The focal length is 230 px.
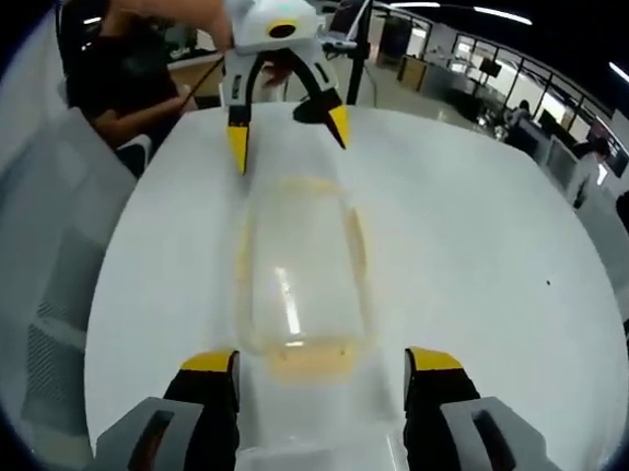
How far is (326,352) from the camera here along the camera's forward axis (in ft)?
0.514

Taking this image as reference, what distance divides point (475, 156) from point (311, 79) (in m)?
0.434

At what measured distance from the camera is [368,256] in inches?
8.49

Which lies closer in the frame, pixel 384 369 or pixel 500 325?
pixel 384 369

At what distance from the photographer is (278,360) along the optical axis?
0.492 feet

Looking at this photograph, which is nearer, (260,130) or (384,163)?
(384,163)

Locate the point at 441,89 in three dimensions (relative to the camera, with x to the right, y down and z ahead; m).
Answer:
(2.417, -2.853, 3.312)

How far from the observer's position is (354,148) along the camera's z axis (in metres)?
0.345

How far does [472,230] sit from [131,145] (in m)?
0.839

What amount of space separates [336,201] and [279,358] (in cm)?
17.5

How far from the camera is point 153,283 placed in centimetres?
17.4

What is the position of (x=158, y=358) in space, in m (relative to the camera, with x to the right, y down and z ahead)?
(-0.126, 0.097, 0.134)

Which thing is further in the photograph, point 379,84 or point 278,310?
point 379,84

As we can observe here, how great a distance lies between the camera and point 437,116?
279.7cm

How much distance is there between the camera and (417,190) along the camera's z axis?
0.292m

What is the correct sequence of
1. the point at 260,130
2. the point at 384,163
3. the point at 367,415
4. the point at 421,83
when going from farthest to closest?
the point at 421,83 > the point at 260,130 > the point at 384,163 > the point at 367,415

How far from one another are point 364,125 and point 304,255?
12.96 inches

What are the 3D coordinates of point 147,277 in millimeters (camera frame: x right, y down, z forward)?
(-160, 38, 177)

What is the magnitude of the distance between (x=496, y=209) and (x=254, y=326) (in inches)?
15.45

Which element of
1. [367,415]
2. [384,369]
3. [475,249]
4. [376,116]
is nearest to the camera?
[367,415]

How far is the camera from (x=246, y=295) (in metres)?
0.180

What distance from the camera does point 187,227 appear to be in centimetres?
21.7

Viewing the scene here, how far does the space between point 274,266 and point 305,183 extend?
120 millimetres
